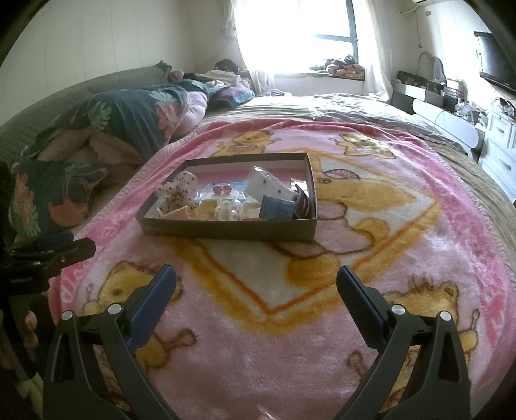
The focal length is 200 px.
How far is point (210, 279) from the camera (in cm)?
23.2
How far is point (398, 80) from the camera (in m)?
1.709
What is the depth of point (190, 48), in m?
2.061
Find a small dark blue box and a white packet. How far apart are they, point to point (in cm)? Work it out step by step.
Small dark blue box: at (277, 207), depth ≈ 25.5 cm
White packet: at (268, 186), depth ≈ 27.9 cm
Offset across the image ≈ 3.2 cm
Depth offset = 27.9 - 25.5 = 2.4 cm
Straight-line distance = sqrt(offset across the image^2 + depth offset^2) = sqrt(3.2^2 + 2.4^2) = 4.0 cm
